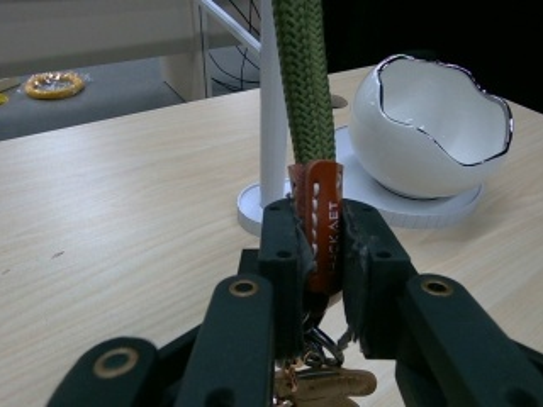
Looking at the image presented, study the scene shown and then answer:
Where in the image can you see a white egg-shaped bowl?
(433, 128)

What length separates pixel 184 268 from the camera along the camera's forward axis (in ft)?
0.89

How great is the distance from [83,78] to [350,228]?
2.46 meters

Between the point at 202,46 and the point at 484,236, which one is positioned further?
the point at 202,46

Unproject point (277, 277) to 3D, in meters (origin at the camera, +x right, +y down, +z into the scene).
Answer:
(0.001, 0.015, 0.077)

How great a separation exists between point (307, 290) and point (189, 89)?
6.421 feet

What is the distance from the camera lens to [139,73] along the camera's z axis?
2291mm

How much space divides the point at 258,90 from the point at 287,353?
49.1 cm

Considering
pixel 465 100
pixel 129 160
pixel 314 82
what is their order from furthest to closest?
pixel 129 160 > pixel 465 100 > pixel 314 82

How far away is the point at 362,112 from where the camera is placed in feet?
0.98

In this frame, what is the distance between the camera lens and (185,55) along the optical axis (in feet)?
5.79

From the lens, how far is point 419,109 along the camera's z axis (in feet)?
1.17

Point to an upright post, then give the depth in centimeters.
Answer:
[272, 102], 24.7 centimeters

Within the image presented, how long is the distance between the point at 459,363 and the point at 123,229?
0.29m

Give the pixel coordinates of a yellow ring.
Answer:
(53, 82)

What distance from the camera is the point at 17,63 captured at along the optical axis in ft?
4.32

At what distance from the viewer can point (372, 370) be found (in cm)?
21.6

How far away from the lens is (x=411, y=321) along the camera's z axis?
67 mm

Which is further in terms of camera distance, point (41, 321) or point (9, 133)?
point (9, 133)

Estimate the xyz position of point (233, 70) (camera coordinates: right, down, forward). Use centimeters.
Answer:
(-20.2, -71.4, 198.4)
